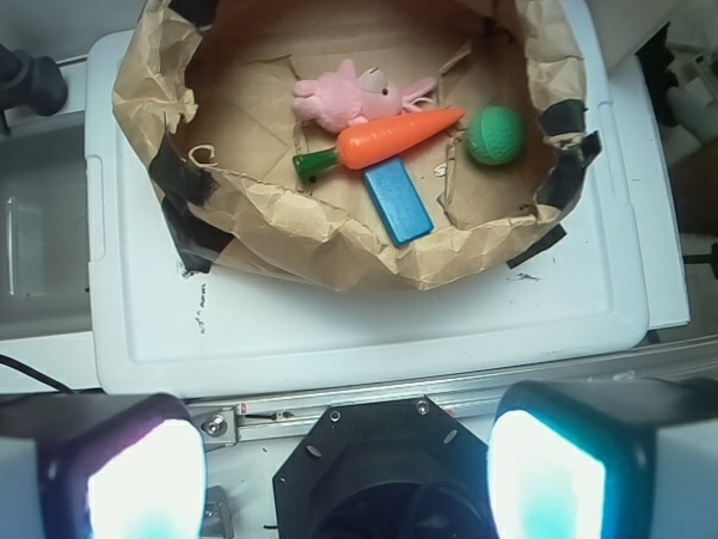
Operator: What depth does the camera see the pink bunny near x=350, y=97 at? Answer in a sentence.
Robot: That's 0.277 m.
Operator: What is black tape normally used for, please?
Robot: Sticking or holding things together.
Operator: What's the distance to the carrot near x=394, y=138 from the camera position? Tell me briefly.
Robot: 0.276 m.
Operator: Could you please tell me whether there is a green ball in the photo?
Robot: Yes, there is a green ball in the photo.
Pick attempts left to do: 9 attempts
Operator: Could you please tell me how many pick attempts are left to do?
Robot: There are 9 attempts left to do.
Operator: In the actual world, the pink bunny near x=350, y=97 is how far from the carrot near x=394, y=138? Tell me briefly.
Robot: Roughly 0.043 m.
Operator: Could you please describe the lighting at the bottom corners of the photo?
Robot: Very bright and overexposed.
